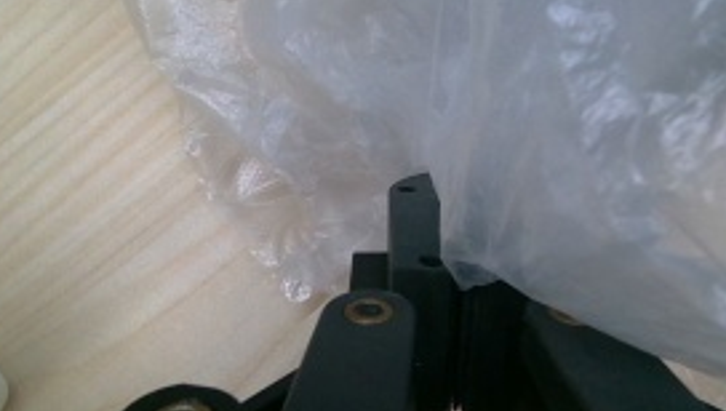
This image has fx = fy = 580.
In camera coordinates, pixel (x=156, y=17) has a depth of 0.167 metres.
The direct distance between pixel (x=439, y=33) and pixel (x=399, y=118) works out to 0.022 metres.
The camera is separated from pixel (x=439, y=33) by 0.128 metres.
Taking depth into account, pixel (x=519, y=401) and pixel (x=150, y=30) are 0.142 metres apart.
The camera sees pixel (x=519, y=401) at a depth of 0.079 metres.
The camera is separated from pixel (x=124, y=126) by 0.164 metres.
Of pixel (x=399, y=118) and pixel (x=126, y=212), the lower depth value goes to pixel (x=399, y=118).
